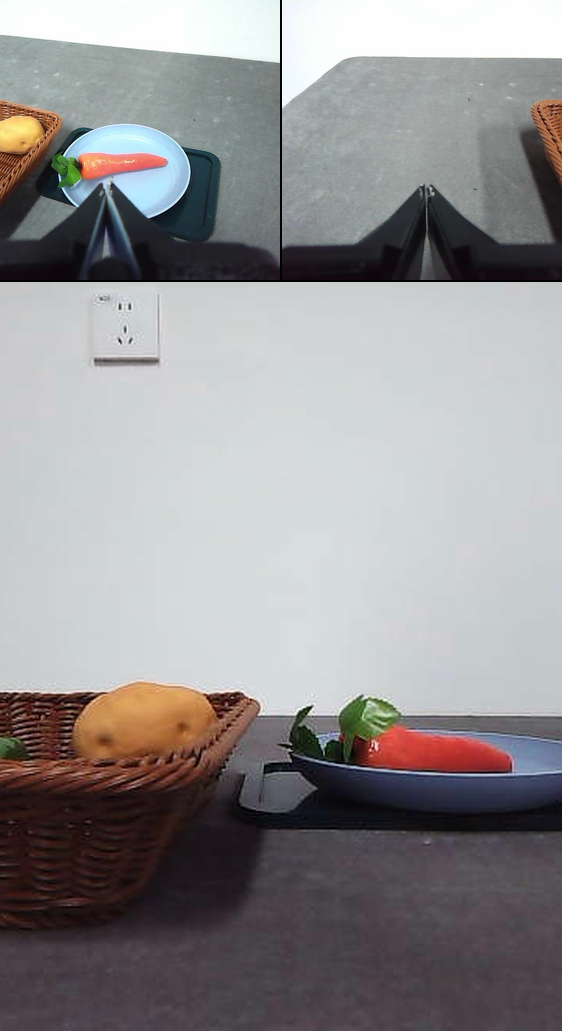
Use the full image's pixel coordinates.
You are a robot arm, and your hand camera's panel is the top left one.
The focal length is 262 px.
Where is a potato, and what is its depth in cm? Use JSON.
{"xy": [17, 134], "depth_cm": 41.7}
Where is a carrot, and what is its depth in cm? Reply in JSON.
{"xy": [119, 164], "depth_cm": 39.8}
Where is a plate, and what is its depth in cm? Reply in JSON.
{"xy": [160, 186], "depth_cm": 39.2}
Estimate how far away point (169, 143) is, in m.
0.431
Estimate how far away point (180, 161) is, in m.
0.407
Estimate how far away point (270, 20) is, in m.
0.598
